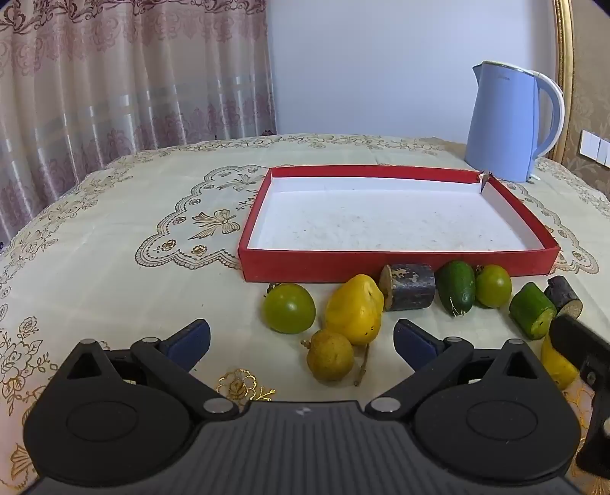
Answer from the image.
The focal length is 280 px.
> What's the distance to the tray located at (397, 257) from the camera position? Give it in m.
Roughly 0.208 metres.
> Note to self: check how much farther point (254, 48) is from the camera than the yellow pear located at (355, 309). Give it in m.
Roughly 0.922 metres.
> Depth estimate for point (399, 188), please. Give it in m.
Roughly 0.367 metres.
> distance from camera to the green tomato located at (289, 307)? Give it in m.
Roughly 0.180 metres.
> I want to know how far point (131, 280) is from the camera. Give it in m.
Roughly 0.244 metres.
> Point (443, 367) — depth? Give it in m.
Roughly 0.072 metres.
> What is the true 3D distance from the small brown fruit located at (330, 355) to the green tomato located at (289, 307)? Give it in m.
Roughly 0.045 metres.
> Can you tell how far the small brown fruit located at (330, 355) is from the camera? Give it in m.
Roughly 0.149 metres.
